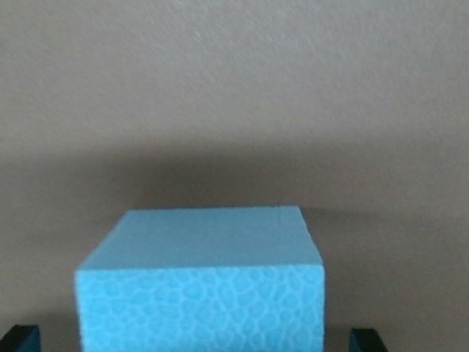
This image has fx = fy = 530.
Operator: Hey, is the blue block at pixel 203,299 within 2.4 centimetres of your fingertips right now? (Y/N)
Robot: N
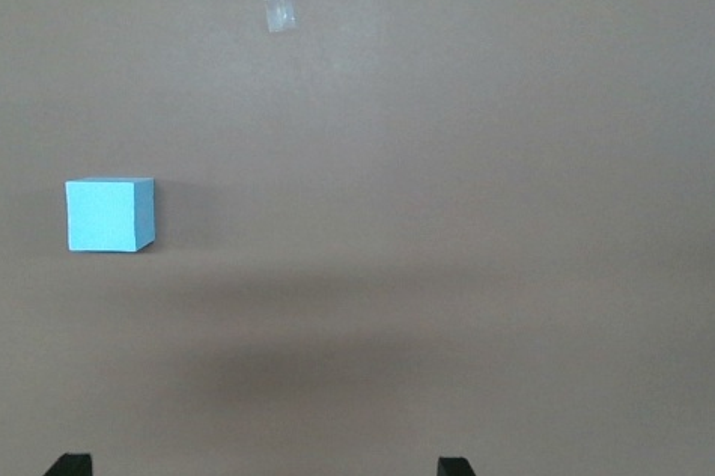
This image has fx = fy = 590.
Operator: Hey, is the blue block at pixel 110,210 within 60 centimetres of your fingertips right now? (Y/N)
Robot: Y
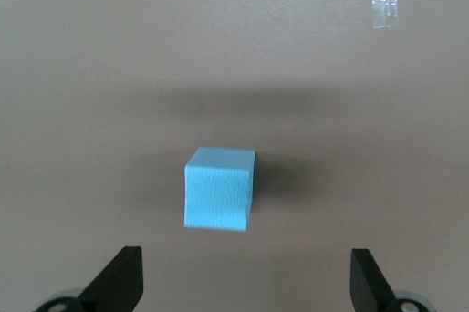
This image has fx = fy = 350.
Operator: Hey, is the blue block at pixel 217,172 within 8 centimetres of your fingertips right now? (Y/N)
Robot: N
